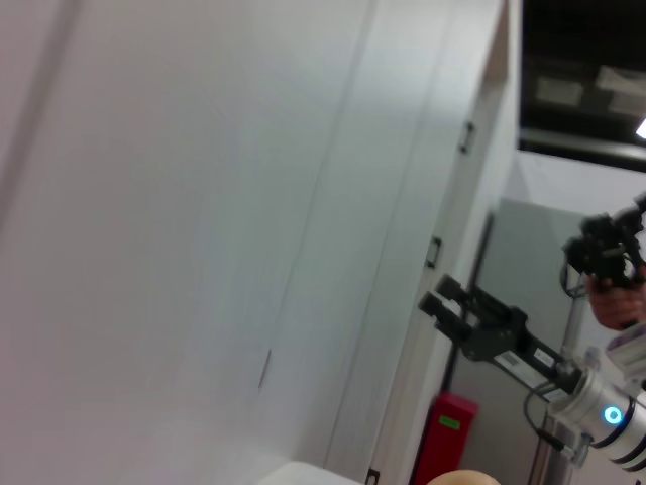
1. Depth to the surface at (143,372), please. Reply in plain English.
Relative to the camera, the surface at (143,372) sits at a depth of 12.6 inches.
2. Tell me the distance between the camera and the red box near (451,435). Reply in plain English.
Looking through the camera, the red box near (451,435) is about 53.4 inches away.
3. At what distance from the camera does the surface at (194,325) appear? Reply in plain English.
From the lens, the surface at (194,325) is about 14.0 inches away.
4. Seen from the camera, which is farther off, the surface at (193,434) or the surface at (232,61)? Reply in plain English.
In terms of distance to the camera, between the surface at (193,434) and the surface at (232,61) the larger belongs to the surface at (193,434).
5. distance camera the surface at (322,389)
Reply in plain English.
Looking through the camera, the surface at (322,389) is about 25.3 inches away.
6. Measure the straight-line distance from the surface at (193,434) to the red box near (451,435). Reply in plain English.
The Euclidean distance from the surface at (193,434) to the red box near (451,435) measures 42.1 inches.
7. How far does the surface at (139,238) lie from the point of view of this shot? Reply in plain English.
The estimated depth of the surface at (139,238) from the camera is 11.1 inches.
